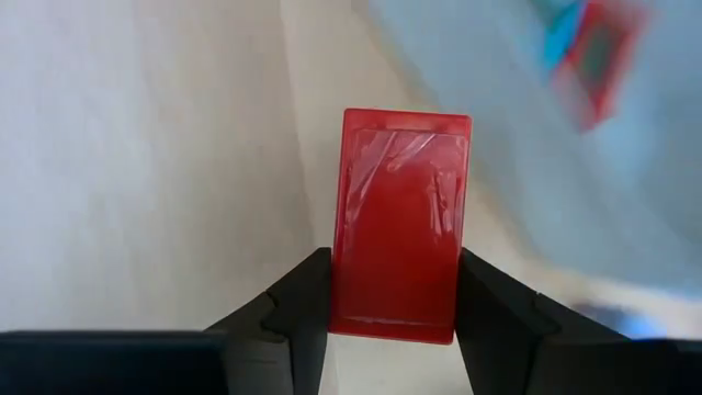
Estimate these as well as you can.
Query: If you stretched a string from the spot at (382, 89) straight to the spot at (20, 241), how long would it be? Roughly is fine.
Result: 134 mm
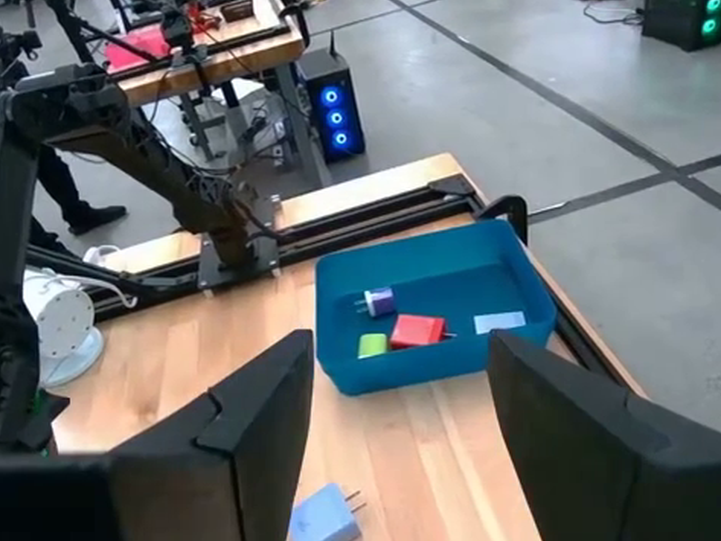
Query: If you stretched a string from the spot at (0, 157) straight to the spot at (674, 154), how long would it be? Roughly is fine.
Result: 2501 mm
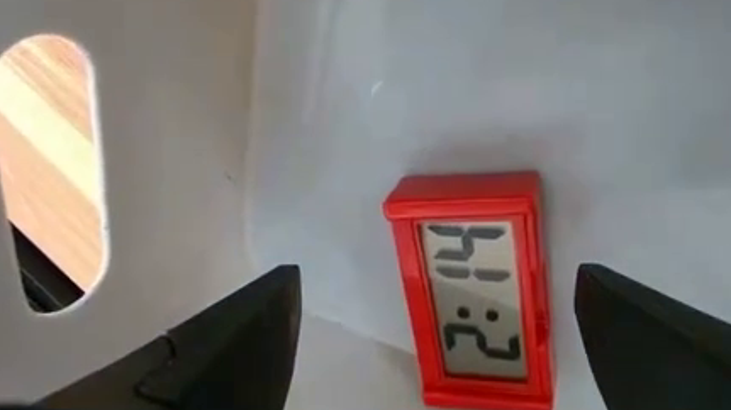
Query: If you stretched a string from the spot at (575, 139) straight to the spot at (258, 92), how long would it be? Roughly is fine.
Result: 82 mm
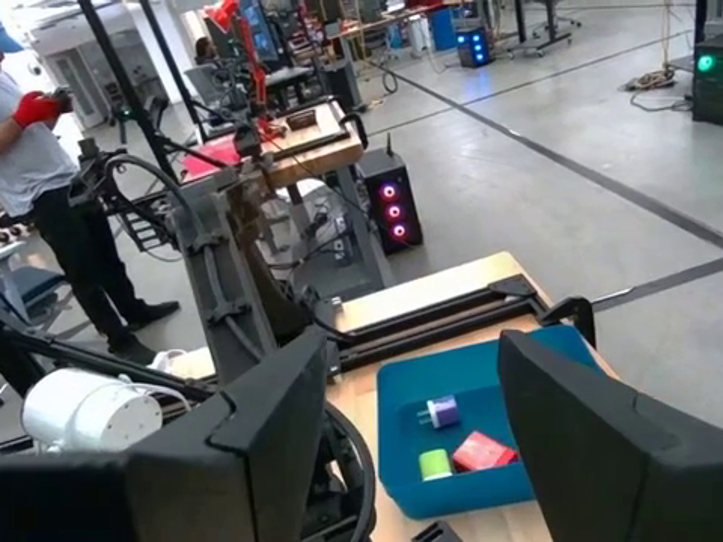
Query: If you stretched a string from the spot at (210, 155) straight to the spot at (454, 200), how long would it be? Roughly is fine.
Result: 1600 mm
